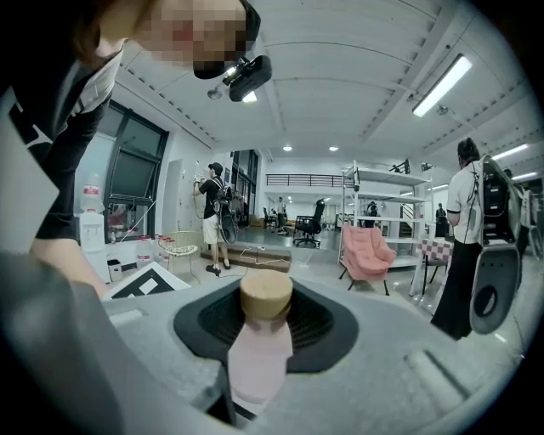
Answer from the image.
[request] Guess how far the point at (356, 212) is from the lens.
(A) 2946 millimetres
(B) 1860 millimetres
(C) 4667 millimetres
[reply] (B) 1860 millimetres
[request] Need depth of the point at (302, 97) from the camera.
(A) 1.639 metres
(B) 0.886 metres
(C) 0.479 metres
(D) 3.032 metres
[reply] (A) 1.639 metres
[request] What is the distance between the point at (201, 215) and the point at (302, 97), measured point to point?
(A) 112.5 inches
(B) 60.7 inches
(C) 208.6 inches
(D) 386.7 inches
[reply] (A) 112.5 inches
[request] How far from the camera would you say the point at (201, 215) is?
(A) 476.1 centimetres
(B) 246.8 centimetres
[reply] (B) 246.8 centimetres
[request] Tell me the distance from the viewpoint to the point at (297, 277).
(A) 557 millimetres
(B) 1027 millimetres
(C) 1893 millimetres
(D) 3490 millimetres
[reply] (C) 1893 millimetres
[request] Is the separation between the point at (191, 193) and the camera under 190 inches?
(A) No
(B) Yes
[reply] (B) Yes
